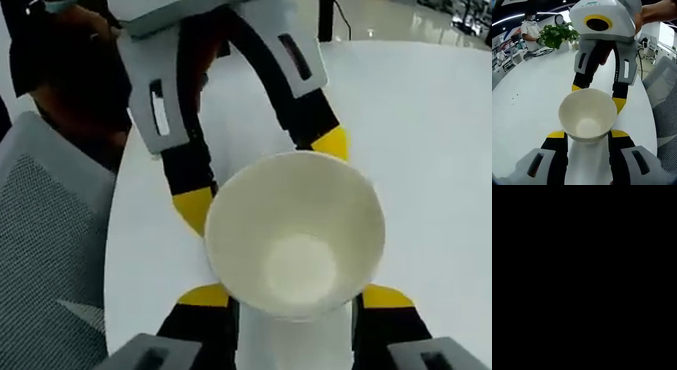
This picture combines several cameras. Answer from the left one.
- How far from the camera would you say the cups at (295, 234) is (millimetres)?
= 130
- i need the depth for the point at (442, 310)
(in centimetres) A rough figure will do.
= 14
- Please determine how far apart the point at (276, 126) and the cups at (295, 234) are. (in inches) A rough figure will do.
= 8
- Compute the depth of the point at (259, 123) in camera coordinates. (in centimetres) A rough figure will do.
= 31
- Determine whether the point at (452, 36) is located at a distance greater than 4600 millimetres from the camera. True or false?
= False
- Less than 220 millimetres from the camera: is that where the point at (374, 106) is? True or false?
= False
